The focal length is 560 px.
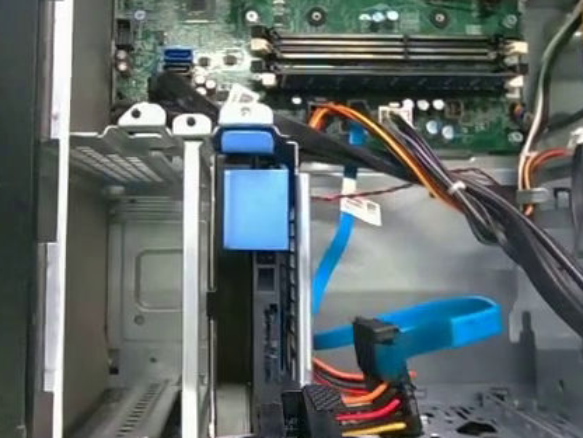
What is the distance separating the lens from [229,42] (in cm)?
32.4

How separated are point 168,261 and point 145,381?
69 millimetres

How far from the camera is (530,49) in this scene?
0.350 metres

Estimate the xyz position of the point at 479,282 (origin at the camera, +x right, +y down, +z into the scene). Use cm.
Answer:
(11.5, 3.9, 34.9)

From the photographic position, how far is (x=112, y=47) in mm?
301

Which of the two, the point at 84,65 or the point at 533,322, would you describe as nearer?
the point at 84,65

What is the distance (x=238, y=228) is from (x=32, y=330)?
69mm

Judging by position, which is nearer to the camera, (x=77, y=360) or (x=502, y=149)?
(x=77, y=360)

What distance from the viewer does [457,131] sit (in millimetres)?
334

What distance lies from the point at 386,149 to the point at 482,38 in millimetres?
105

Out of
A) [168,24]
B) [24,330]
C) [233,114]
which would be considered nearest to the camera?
[24,330]

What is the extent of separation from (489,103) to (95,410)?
0.925ft

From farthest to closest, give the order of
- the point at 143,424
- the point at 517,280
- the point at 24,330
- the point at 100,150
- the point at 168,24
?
the point at 168,24
the point at 517,280
the point at 143,424
the point at 100,150
the point at 24,330

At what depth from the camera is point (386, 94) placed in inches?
12.71

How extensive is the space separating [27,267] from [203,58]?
7.76 inches

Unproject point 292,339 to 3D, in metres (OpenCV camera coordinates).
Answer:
(0.000, 0.041, 0.192)

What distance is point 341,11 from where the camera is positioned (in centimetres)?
33.1

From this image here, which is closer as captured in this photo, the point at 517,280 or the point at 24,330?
the point at 24,330

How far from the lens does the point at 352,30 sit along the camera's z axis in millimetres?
332

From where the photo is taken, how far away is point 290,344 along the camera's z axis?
0.191 m

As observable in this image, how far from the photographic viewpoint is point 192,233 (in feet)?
0.597

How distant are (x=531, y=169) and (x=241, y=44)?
181mm

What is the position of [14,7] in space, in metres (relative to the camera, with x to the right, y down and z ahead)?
(-0.084, -0.064, 0.161)
